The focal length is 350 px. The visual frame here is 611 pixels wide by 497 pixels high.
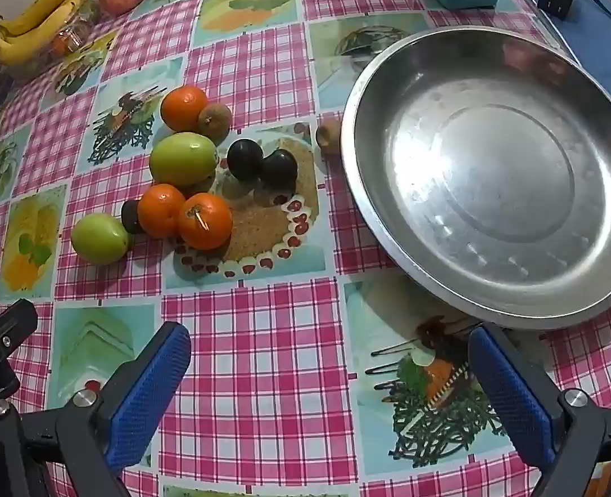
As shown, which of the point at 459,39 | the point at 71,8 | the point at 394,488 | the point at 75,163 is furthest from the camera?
the point at 71,8

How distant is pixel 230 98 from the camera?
0.271 meters

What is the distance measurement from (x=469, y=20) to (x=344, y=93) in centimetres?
16.6

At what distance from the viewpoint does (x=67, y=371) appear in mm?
218

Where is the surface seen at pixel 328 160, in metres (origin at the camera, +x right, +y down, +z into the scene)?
(0.016, -0.061, 0.237)

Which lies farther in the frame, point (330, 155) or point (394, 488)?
point (330, 155)

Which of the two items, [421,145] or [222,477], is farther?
[421,145]

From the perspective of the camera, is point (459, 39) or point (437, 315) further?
point (459, 39)

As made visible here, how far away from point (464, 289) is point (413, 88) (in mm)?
156

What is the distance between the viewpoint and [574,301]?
0.157 metres

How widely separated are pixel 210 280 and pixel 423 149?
0.172m

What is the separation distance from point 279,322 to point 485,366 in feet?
0.451

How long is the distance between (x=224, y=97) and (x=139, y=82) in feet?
0.399

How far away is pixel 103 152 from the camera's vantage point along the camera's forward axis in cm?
28.4

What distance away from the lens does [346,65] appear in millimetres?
260

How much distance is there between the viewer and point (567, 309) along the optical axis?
0.497ft

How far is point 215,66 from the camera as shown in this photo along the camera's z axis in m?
0.287

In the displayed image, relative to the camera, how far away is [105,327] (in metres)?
0.228

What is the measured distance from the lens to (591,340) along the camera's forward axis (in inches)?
6.20

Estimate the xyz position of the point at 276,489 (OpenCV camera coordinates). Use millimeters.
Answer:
(-19, 139, 163)

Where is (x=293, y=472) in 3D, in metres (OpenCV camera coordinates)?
(-0.009, 0.127, 0.167)

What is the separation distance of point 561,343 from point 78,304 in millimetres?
351

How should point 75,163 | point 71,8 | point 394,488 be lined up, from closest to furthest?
point 394,488 → point 75,163 → point 71,8
